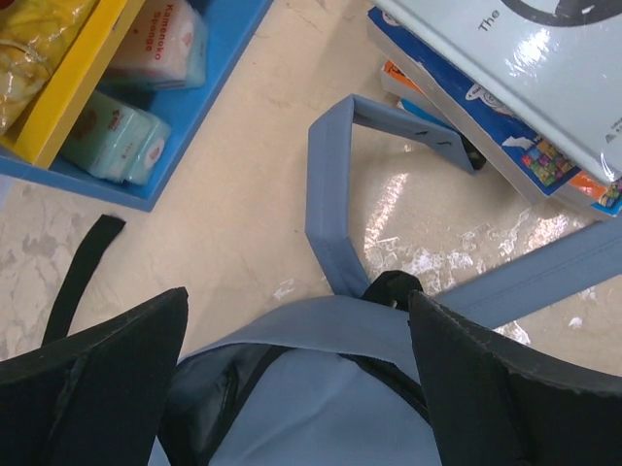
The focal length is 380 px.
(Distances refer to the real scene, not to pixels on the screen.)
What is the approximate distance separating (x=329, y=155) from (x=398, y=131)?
73 millimetres

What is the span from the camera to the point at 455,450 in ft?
0.325

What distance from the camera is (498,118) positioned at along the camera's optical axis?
10.59 inches

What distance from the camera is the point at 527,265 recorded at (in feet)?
1.050

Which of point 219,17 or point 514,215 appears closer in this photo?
point 514,215

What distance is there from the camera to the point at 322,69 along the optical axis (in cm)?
38.1

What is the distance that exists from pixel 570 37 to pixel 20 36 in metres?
0.347

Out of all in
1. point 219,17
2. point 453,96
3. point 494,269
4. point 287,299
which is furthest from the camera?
point 219,17

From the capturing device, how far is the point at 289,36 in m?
0.392

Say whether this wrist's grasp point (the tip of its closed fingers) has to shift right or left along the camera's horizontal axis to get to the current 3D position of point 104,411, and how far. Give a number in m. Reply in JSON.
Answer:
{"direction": "left", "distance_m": 0.043}

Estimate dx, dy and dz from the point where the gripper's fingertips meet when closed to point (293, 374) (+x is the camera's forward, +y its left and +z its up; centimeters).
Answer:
(13.0, 0.9, -7.7)

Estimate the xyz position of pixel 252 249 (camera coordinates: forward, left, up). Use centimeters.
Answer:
(37.6, 6.5, -1.3)

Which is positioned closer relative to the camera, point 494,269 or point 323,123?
point 323,123

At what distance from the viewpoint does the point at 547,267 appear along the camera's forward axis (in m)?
0.316

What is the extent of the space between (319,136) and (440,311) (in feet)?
0.654

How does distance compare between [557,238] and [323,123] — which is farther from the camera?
[557,238]

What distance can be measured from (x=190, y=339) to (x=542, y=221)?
1.139ft

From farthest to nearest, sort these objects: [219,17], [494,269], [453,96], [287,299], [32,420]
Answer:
[219,17] → [287,299] → [494,269] → [453,96] → [32,420]

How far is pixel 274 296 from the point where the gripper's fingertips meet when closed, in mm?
224

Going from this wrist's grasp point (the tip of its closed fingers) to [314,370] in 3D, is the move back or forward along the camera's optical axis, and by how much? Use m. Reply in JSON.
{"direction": "forward", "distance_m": 0.116}

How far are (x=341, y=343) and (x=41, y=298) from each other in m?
0.376

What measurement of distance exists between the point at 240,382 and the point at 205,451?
0.208ft

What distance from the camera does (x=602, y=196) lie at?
11.65 inches

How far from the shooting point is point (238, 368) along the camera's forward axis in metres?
0.331

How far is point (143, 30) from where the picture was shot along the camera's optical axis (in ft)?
1.132

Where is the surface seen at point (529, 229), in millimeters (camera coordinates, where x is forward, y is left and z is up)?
(327, -184, 6)

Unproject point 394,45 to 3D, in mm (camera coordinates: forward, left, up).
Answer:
(292, -59, 148)
